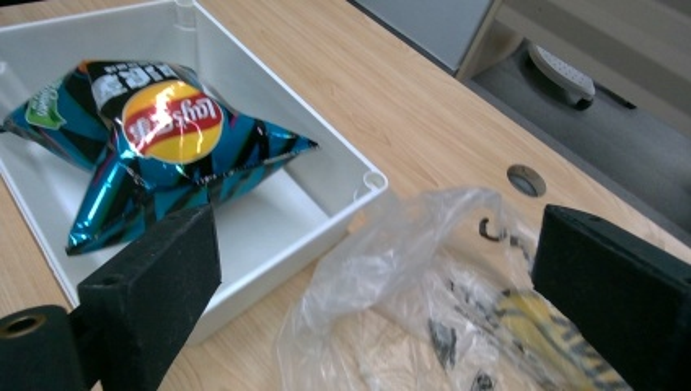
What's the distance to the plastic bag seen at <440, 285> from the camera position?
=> roughly 12.2 in
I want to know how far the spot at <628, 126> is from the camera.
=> roughly 67.1 in
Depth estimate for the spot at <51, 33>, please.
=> roughly 11.8 in
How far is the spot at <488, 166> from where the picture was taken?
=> roughly 16.6 in
